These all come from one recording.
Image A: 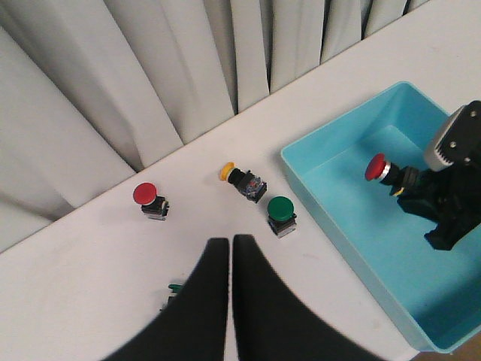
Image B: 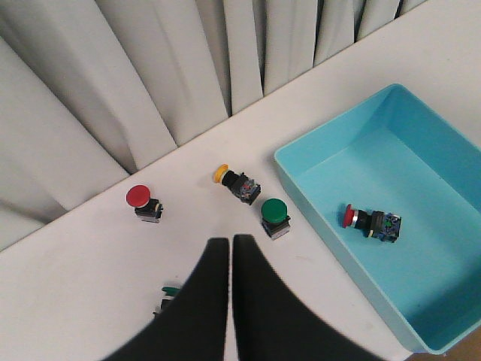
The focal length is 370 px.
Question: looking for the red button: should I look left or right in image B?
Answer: left

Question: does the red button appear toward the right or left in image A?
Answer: left

